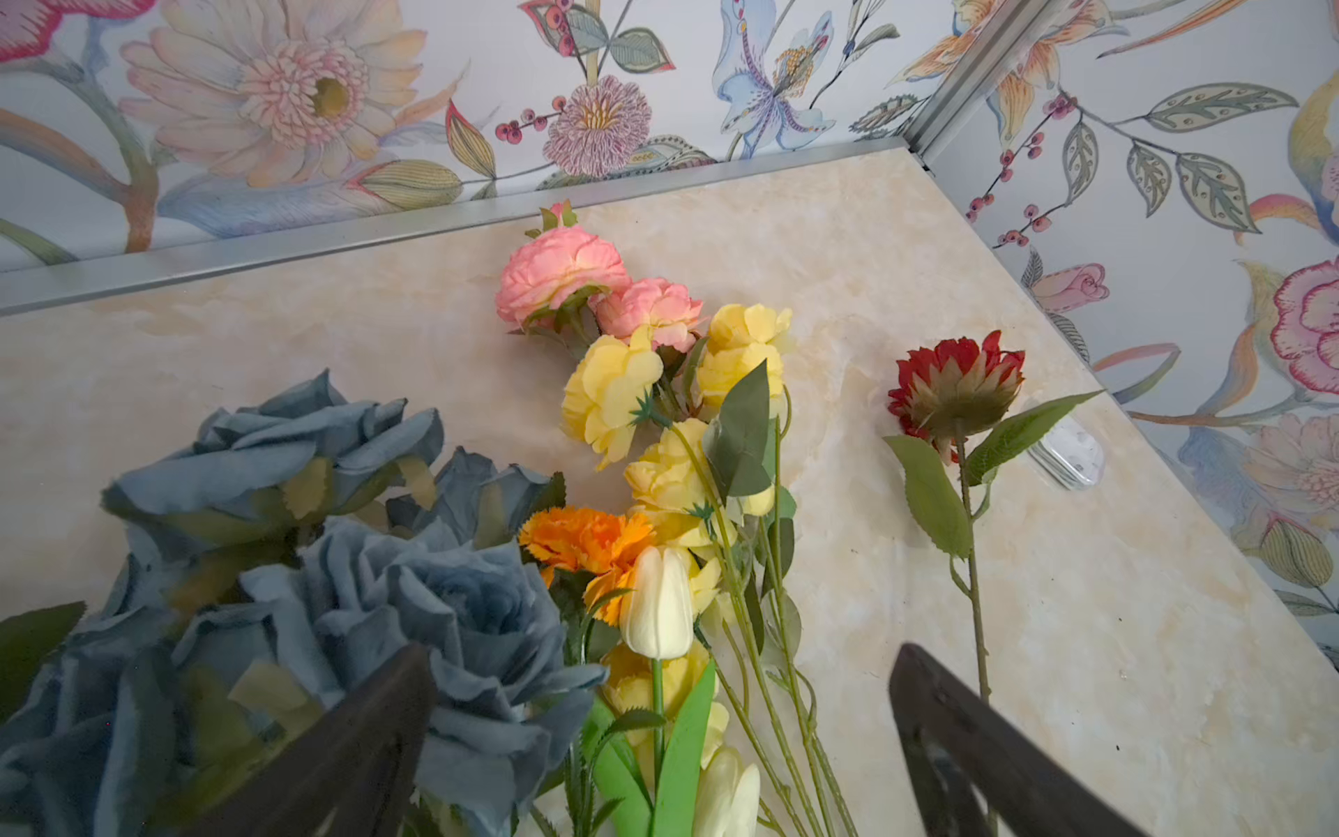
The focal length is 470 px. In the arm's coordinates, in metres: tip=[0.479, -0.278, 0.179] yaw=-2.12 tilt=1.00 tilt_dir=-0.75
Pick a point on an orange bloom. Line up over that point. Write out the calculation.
Orange bloom: pixel (574, 538)
Where the gripper would land: (608, 678)
Offset right in the image: about -0.010 m
Offset up in the image: about 0.047 m
Image right, in the arm's axes = (cos(yaw), sin(yaw)) = (cos(-2.12), sin(-2.12)) = (-0.522, -0.853)
Image up, in the arm's axes = (-sin(yaw), cos(yaw)) = (0.853, -0.522)
Move = offset right * image right + offset up * image up = -0.010 * (-0.522, -0.853) + 0.047 * (0.853, -0.522) = (0.045, -0.016) m
New position = tip + move = (0.479, -0.278) + (0.045, -0.016) = (0.524, -0.294) m
Length of the move = sqrt(0.045^2 + (-0.016)^2) = 0.048 m
Lined up before the move (within 0.02 m)? 0.048 >= 0.02, so no
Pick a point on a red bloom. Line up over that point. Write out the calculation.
Red bloom: pixel (959, 381)
Where the gripper would land: (608, 678)
Offset right in the image: about 0.246 m
Offset up in the image: about 0.169 m
Image right, in the arm's axes = (cos(yaw), sin(yaw)) = (cos(-2.12), sin(-2.12)) = (-0.522, -0.853)
Image up, in the arm's axes = (-sin(yaw), cos(yaw)) = (0.853, -0.522)
Move = offset right * image right + offset up * image up = 0.246 * (-0.522, -0.853) + 0.169 * (0.853, -0.522) = (0.016, -0.298) m
New position = tip + move = (0.479, -0.278) + (0.016, -0.298) = (0.495, -0.576) m
Length of the move = sqrt(0.016^2 + (-0.298)^2) = 0.298 m
Lined up before the move (within 0.02 m)? 0.298 >= 0.02, so no
